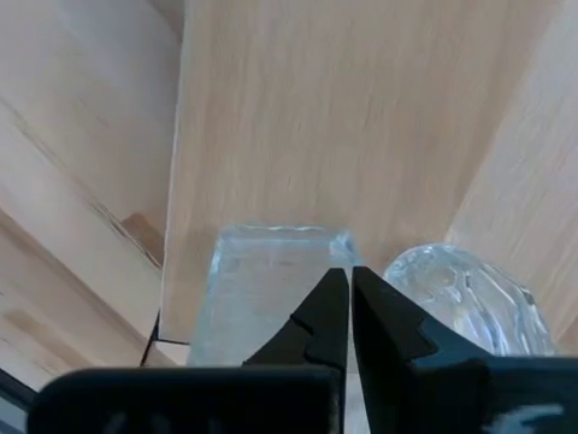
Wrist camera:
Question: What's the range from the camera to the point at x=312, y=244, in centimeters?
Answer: 16.0 cm, roughly.

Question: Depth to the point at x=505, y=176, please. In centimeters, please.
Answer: Estimated at 14.6 cm.

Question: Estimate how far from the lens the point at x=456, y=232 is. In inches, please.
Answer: 6.3 in, roughly.

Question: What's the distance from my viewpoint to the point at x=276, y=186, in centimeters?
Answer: It's 14.6 cm away.

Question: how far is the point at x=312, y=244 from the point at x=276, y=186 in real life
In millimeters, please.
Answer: Approximately 30 mm.

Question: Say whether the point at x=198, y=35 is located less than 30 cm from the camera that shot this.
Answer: Yes.

